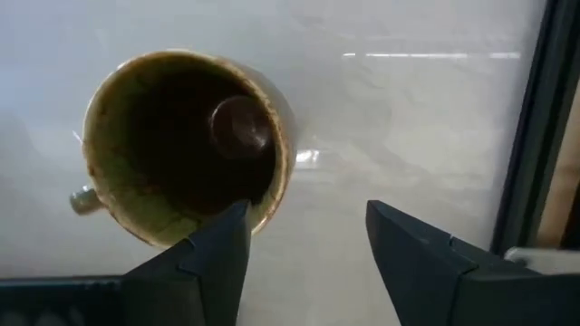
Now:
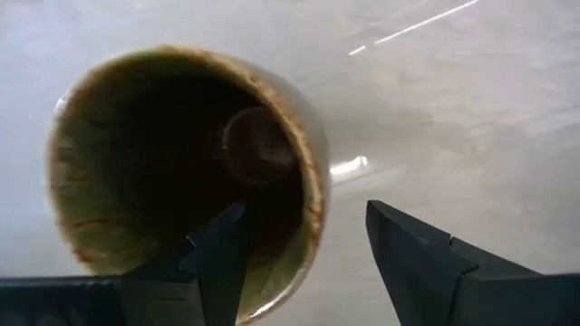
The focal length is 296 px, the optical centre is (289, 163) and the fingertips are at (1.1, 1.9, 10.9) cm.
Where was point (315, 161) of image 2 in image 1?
[288, 156]
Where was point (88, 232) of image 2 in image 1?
[102, 156]
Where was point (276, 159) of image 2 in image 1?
[249, 141]
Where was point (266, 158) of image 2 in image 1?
[241, 138]
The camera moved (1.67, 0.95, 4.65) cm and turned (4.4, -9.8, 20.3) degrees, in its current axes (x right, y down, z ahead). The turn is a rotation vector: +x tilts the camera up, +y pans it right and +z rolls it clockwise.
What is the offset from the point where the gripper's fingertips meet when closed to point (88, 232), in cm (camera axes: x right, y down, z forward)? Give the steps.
In image 1: (102, 156)
Lens distortion: small
Without the rotation = (102, 156) rotated by (-4.4, 9.8, -20.3) degrees = (176, 230)
Disparity in x = 176 - 88 = 88 px
Pixels from centre = 176 - 289 = -113 px
Depth = (focal length * move right - pixels from centre * move ahead) / disparity = (296 * 1.67 - (-113) * 4.65) / 88 = (494.32 - (-525.45)) / 88 = 1019.77 / 88 = 11.6 cm
Right of the camera = (x - centre x) * depth / focal length = (88 - 289) * 11.6 / 296 = -7.9 cm
Down from the camera = (y - centre y) * depth / focal length = (232 - 163) * 11.6 / 296 = 2.7 cm
From the fingertips = (right, down, depth) - fingertips = (-7.9, 2.7, 11.6) - (1.1, 1.9, 10.9) = (-9.0, 0.8, 0.7) cm
Between the fingers? no
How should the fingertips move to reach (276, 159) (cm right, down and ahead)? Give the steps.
In image 1: (249, 141)
Lens distortion: small
Without the rotation = (249, 141) rotated by (-4.4, 9.8, -20.3) degrees = (298, 170)
Disparity in x = 298 - 276 = 22 px
Pixels from centre = 298 - 289 = 9 px
Depth = (focal length * move right - pixels from centre * move ahead) / disparity = (296 * 1.67 - 9 * 4.65) / 22 = (494.32 - 41.85) / 22 = 452.47 / 22 = 20.6 cm
Right of the camera = (x - centre x) * depth / focal length = (276 - 289) * 20.6 / 296 = -0.9 cm
Down from the camera = (y - centre y) * depth / focal length = (159 - 163) * 20.6 / 296 = -0.3 cm
From the fingertips = (right, down, depth) - fingertips = (-0.9, -0.3, 20.6) - (1.1, 1.9, 10.9) = (-2.0, -2.2, 9.7) cm
Between the fingers? no
